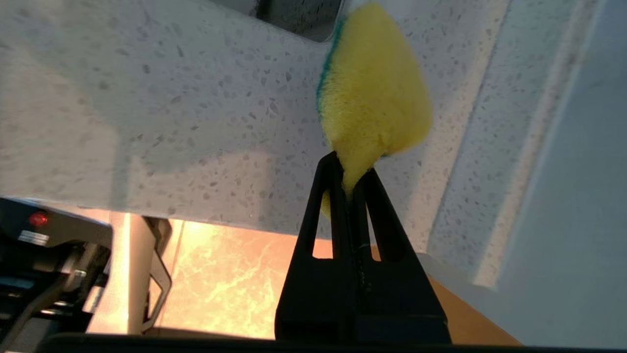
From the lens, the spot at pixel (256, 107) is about fifteen centimetres away.
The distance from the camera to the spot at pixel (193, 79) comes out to fourteen centimetres.
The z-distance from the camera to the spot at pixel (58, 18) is twelve centimetres.
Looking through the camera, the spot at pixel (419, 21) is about seventeen centimetres away.
